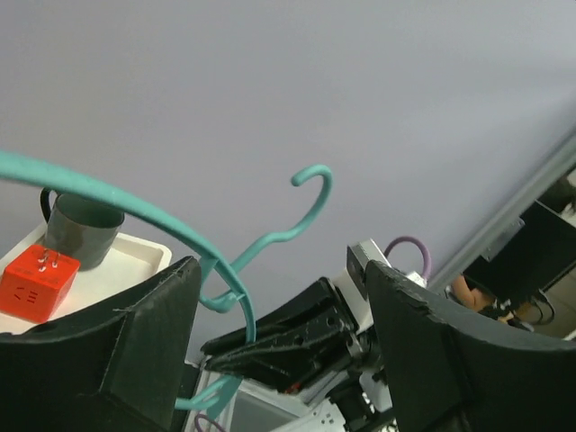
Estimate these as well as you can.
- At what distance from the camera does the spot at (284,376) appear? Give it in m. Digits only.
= 0.320
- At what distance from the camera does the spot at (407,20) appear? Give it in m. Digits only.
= 0.523
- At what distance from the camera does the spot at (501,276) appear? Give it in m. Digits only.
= 0.747
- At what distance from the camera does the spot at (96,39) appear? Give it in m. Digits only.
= 0.547
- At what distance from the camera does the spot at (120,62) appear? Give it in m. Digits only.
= 0.561
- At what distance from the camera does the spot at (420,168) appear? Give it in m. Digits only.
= 0.619
